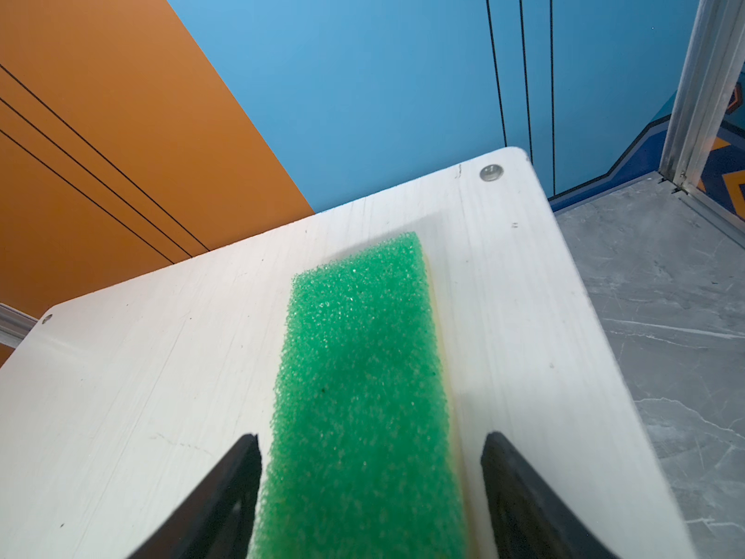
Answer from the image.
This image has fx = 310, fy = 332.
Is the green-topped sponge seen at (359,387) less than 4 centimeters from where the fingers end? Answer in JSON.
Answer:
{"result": true}
